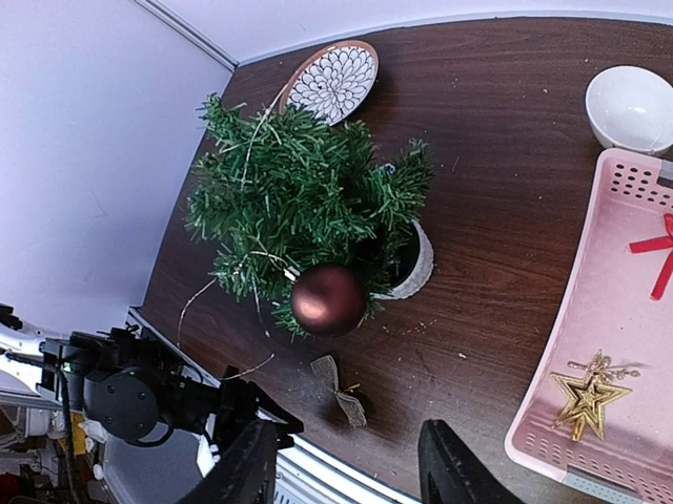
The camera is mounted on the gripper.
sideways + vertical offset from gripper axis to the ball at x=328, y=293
0.010 m left / 0.021 m down.

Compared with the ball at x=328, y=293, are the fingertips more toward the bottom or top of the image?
Bottom.

